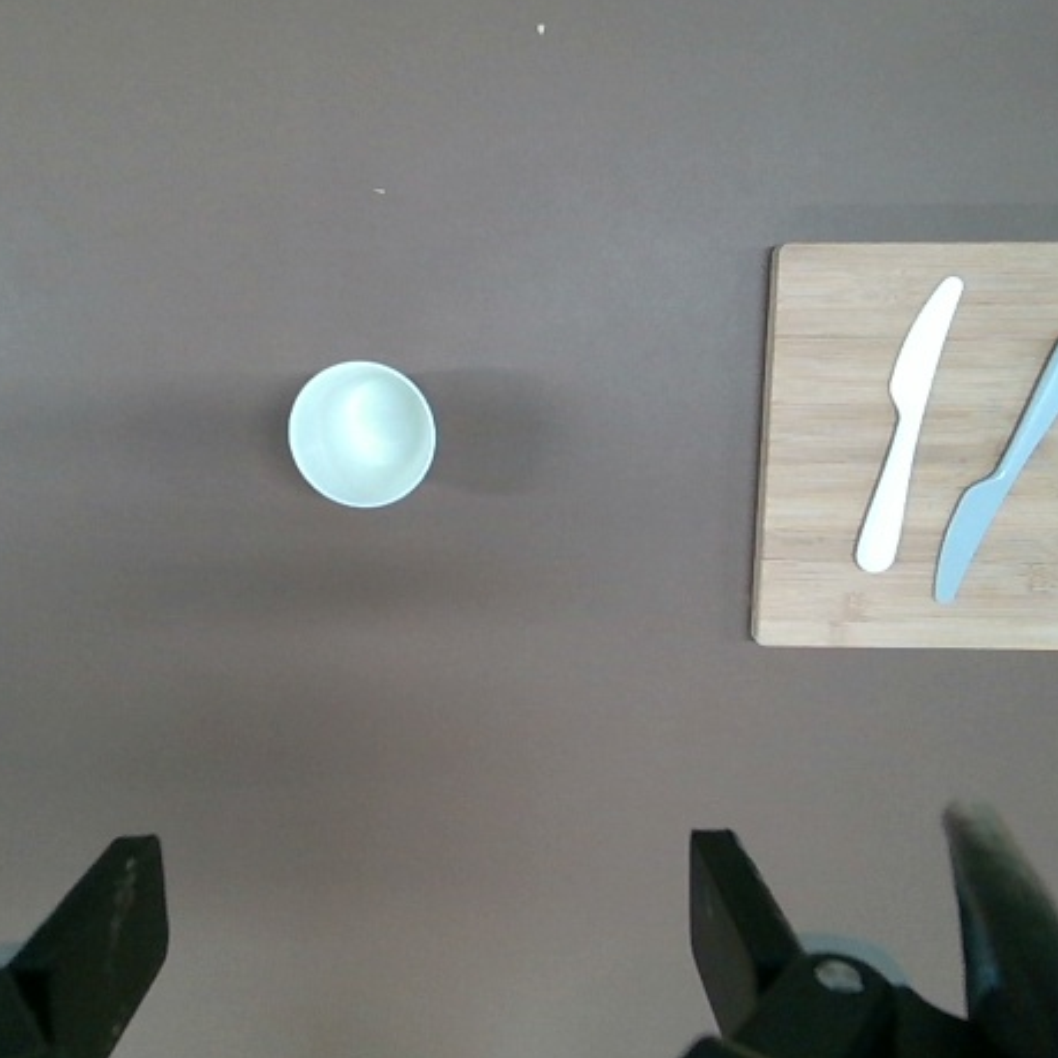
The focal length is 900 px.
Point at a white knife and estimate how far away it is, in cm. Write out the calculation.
Position in the image: (923, 344)
Opposite edges: (866, 571), (938, 285)
Size in the image = sqrt((938 - 866)**2 + (571 - 285)**2) = 295 px
Real size ~ 16.9 cm
Distance from the camera = focal length * real size / size in the image = 900 * 16.9 / 295 = 51.6 cm
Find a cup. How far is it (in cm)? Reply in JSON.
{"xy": [365, 436], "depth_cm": 54.3}
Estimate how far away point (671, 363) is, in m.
0.529
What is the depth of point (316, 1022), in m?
0.618
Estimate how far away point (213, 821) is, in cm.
59.4
